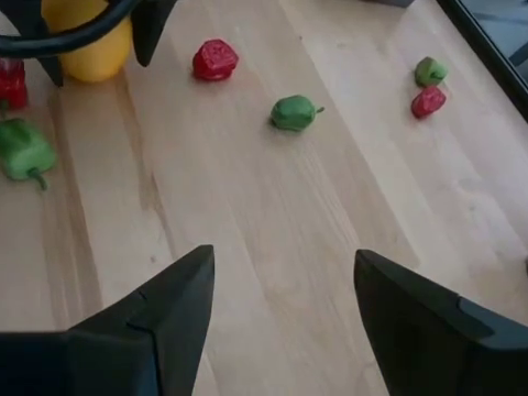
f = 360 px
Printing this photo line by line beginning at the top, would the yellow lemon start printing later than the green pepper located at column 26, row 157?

No

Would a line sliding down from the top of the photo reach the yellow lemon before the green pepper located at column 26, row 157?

Yes

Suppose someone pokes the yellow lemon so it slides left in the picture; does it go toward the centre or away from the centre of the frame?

Away from the centre

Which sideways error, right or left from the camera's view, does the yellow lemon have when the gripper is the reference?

Left

